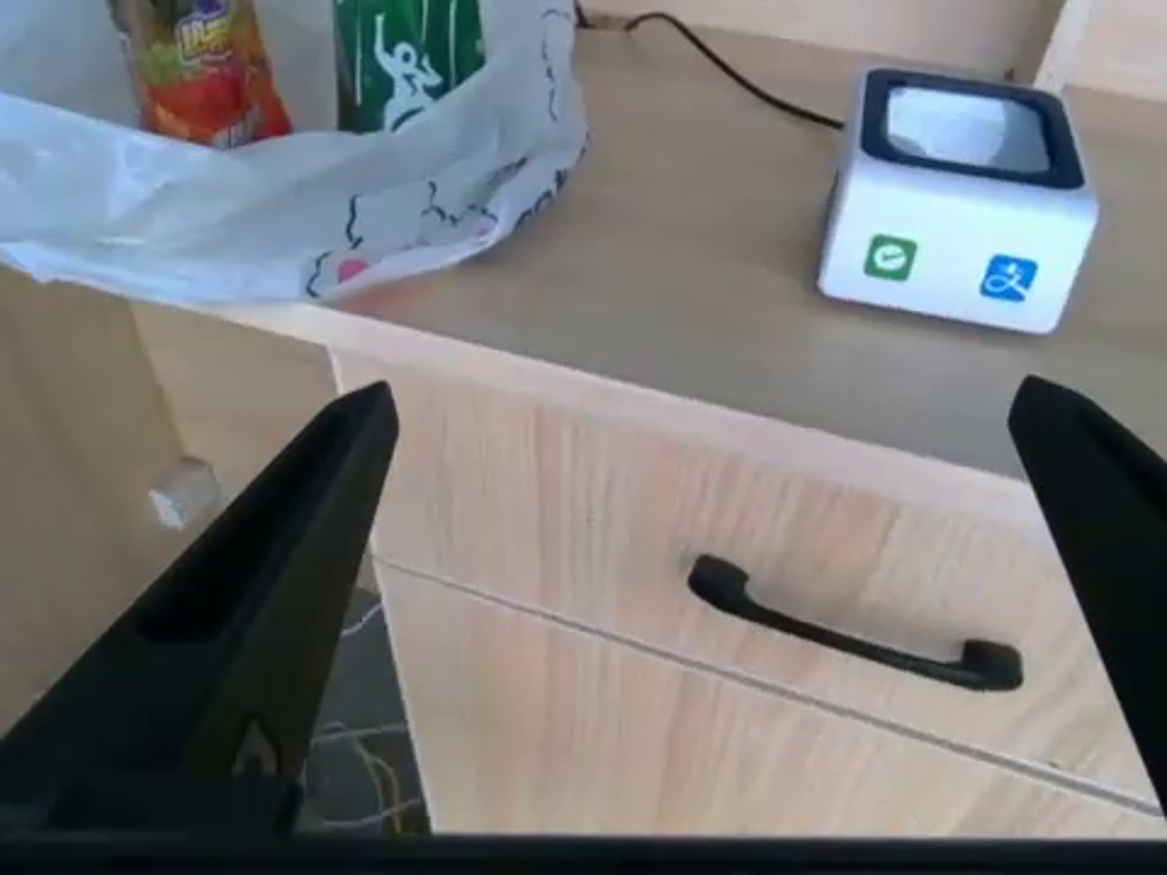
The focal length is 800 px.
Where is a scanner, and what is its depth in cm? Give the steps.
Location: (961, 207)
Opposite edges: (838, 176), (1096, 222)
Span in pixels = √((1096 - 838)² + (222 - 176)²) = 262 px
True span ≈ 9.6 cm
Distance from the camera = focal length × true span / span in pixels = 800 × 9.6 / 262 = 29.3 cm
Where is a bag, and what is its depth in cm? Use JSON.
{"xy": [241, 168], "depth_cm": 22.4}
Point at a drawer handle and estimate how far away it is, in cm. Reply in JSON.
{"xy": [852, 638], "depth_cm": 30.4}
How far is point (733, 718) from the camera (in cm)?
38.6
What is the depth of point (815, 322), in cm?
32.7
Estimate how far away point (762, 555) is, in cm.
31.2
